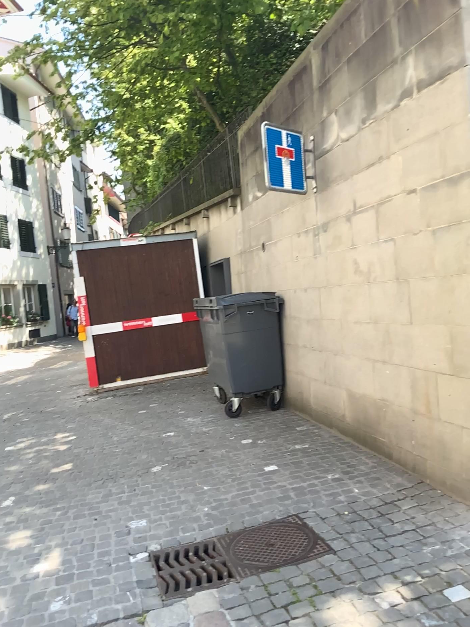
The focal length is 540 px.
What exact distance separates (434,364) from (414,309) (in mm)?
388

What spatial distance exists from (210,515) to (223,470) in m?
0.78

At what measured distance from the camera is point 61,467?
15.0 ft

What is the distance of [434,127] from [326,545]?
2.46 metres

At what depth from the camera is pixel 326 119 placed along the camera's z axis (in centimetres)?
461

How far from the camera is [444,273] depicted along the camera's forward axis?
318 cm

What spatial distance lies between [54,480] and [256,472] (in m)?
1.63

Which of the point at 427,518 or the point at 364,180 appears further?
the point at 364,180

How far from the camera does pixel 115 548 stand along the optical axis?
122 inches

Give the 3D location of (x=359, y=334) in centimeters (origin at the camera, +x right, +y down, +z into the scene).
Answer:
(99, 16, 427)

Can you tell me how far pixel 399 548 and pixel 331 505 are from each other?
0.64 meters

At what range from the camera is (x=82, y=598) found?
2.61 meters

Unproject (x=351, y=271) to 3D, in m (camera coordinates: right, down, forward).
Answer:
(0.94, -0.34, 4.33)

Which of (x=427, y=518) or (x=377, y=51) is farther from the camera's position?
(x=377, y=51)

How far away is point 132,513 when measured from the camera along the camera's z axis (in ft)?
11.7

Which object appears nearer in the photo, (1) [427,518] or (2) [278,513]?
(1) [427,518]

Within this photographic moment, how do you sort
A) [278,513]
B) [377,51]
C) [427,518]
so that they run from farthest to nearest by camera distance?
1. [377,51]
2. [278,513]
3. [427,518]

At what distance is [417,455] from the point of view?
3563mm

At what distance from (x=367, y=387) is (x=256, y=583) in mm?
2016

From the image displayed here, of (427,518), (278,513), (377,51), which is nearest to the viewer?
(427,518)

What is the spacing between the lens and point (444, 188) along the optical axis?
10.3ft

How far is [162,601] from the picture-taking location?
8.29ft

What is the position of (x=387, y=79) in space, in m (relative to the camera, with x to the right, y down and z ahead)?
(1.03, -1.58, 3.63)
